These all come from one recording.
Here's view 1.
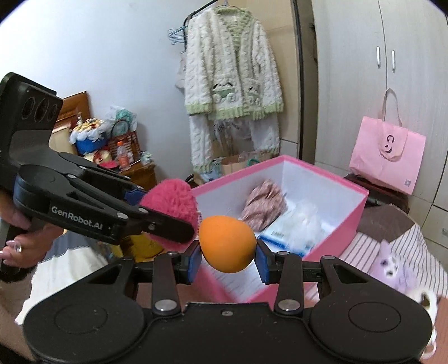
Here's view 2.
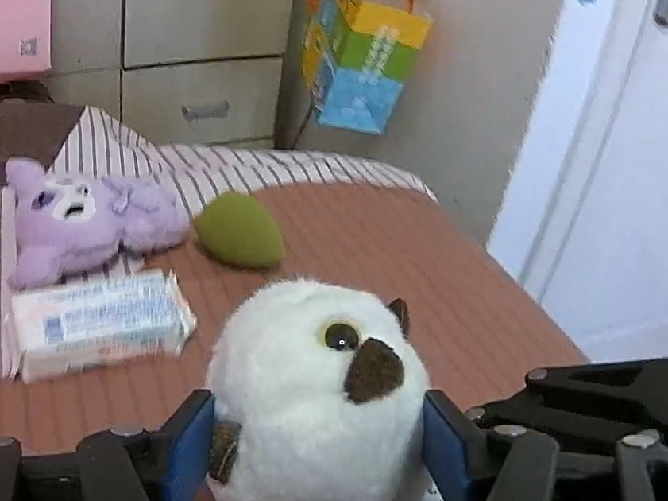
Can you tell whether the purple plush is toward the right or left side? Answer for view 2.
Left.
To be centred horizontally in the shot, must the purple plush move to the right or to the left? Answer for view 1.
Left.
